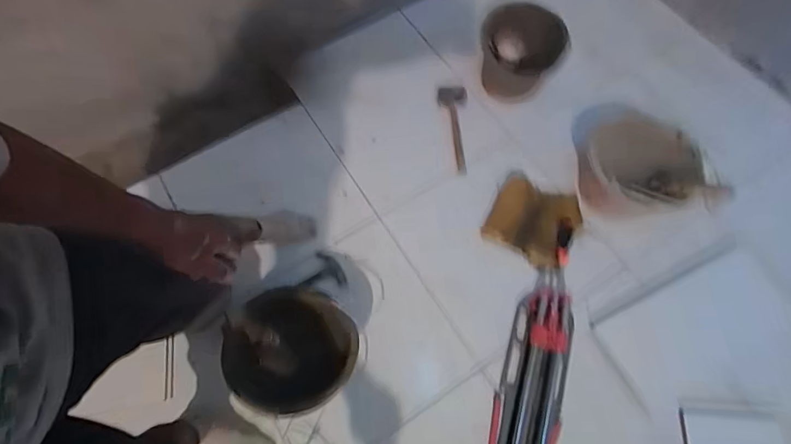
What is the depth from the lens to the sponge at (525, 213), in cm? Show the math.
Opposite edges: (503, 183), (581, 227)
Physical size across the view ≈ 25.4 cm
Size in pixels = √((581 − 503)² + (227 − 183)²) = 90 px
Focal length ≈ 410 px
Depth = focal length × physical size / size in pixels = 410 × 25.4 / 90 = 115.7 cm
